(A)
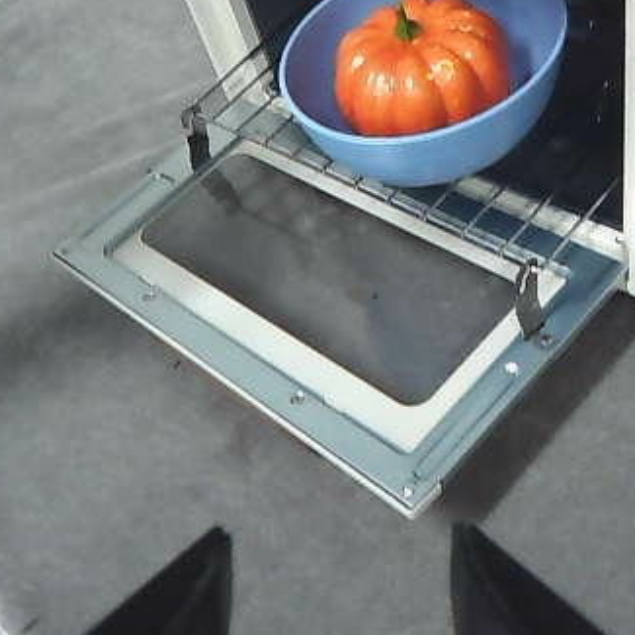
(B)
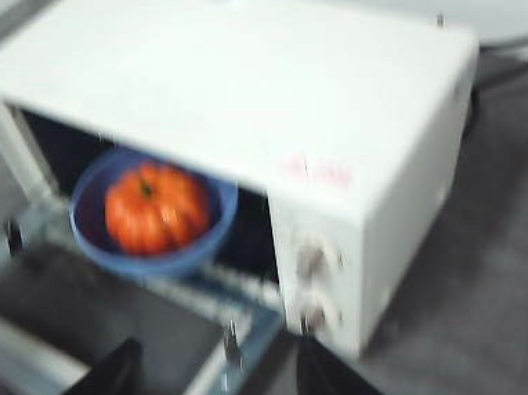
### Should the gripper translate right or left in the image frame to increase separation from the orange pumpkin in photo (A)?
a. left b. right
a. left

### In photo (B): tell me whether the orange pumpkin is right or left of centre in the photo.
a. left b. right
a. left

